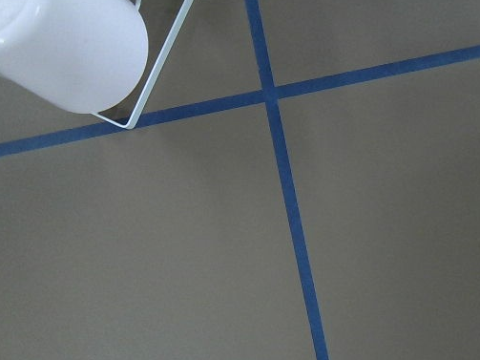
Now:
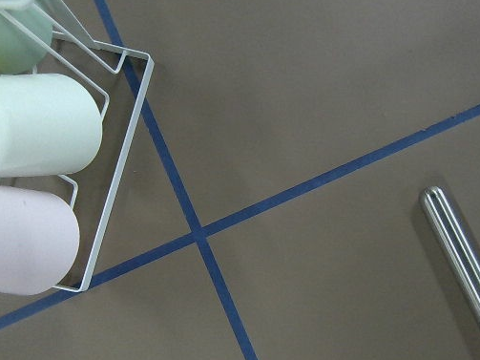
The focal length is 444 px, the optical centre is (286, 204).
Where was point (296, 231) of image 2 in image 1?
[381, 116]
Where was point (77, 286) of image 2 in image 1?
[123, 122]
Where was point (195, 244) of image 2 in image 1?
[263, 105]
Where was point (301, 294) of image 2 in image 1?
[369, 188]
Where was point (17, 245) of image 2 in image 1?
[80, 41]
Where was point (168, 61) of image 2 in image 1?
out of view
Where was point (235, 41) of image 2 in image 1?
out of view
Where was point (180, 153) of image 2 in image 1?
out of view
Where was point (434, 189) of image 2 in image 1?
out of view
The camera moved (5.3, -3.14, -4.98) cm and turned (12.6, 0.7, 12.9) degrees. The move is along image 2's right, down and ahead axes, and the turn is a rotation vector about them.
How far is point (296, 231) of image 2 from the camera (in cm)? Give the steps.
In image 1: (381, 116)
Lens distortion: small
Corrected for the turn = (381, 116) rotated by (-12.6, -0.7, -12.9) degrees = (363, 196)
Disparity in x = 363 - 296 = 67 px
Pixels from centre = 363 - 286 = 77 px
Depth = (focal length * move right - pixels from centre * move ahead) / disparity = (444 * 5.3 - 77 * (-4.98)) / 67 = (2353.2 - (-383.46)) / 67 = 2736.66 / 67 = 40.8 cm
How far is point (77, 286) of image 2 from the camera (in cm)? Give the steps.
In image 1: (123, 122)
Lens distortion: small
Corrected for the turn = (123, 122) rotated by (-12.6, -0.7, -12.9) degrees = (115, 258)
Disparity in x = 115 - 77 = 38 px
Pixels from centre = 115 - 286 = -171 px
Depth = (focal length * move right - pixels from centre * move ahead) / disparity = (444 * 5.3 - (-171) * (-4.98)) / 38 = (2353.2 - 851.58) / 38 = 1501.62 / 38 = 39.5 cm
